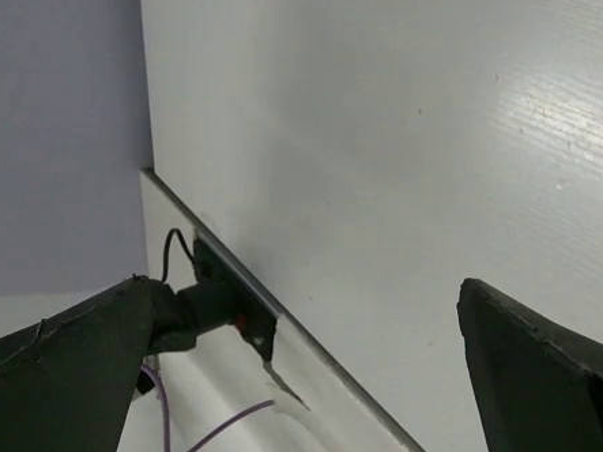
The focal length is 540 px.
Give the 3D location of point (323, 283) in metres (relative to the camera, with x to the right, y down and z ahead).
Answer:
(0.021, 0.056, 0.520)

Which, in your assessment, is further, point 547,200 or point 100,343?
point 547,200

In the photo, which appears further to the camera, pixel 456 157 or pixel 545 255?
pixel 456 157

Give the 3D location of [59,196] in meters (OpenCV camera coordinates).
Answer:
(-0.364, -0.044, 0.815)

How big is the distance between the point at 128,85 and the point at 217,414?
0.562 m

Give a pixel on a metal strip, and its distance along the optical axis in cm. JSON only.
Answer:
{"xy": [326, 362], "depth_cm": 55.2}

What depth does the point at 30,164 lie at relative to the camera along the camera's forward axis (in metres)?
0.767

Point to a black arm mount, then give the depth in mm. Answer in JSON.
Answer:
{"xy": [223, 301], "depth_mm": 671}

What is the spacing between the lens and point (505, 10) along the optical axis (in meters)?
0.285

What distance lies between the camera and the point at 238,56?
53.5 centimetres

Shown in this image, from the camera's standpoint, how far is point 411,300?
1.367 ft

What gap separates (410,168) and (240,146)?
25.6 centimetres

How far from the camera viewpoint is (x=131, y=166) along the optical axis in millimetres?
860

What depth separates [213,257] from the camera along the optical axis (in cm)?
70.7

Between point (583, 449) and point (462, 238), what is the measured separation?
290 millimetres

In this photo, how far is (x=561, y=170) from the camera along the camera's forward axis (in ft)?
0.931

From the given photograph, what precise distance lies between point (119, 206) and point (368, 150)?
587 mm

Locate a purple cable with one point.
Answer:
(221, 428)

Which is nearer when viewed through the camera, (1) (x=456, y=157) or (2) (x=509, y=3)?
(2) (x=509, y=3)

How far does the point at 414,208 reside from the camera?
0.386 meters
